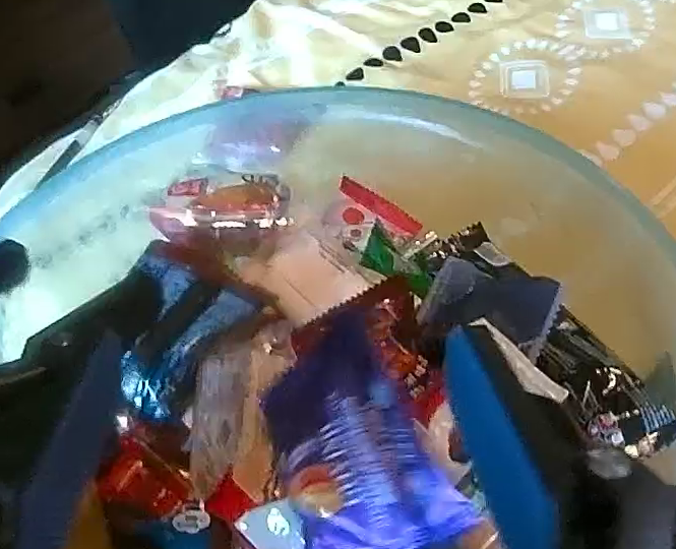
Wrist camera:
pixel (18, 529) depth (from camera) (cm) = 6.5
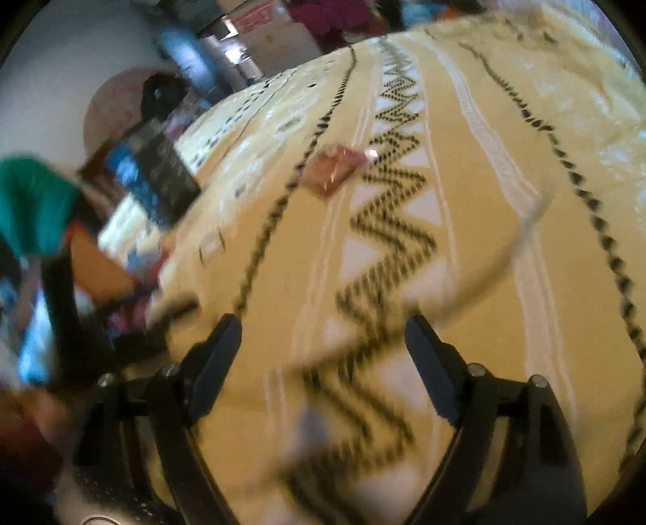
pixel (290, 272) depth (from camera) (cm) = 21.2
